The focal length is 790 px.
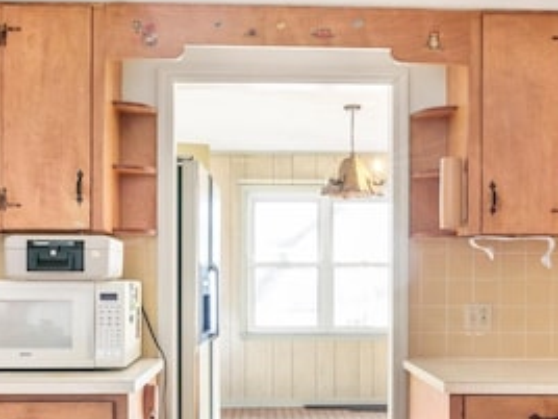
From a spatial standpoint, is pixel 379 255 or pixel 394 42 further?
pixel 379 255

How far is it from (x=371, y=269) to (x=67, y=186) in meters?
4.74

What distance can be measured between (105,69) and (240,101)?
249cm

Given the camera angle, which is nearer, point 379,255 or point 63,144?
point 63,144

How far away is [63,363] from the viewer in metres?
2.62

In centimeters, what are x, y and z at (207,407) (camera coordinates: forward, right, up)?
(386, -36, -99)

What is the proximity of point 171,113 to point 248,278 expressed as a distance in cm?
408

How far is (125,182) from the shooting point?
123 inches

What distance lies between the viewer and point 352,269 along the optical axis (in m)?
7.22

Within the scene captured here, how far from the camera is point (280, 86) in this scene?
3.28 metres

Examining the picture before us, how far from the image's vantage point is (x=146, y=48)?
2948 mm

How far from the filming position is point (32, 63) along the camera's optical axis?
9.40 ft

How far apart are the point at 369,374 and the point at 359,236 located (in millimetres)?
1253

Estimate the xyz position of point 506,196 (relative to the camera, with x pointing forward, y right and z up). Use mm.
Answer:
(2880, 820, 39)

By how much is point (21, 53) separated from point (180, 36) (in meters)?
0.56

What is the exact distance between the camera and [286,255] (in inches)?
284

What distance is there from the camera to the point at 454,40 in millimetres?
2989

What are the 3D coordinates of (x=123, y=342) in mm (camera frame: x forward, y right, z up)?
(2641, -524, -452)

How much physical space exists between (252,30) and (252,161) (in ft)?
13.9

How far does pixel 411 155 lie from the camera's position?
3.19 m
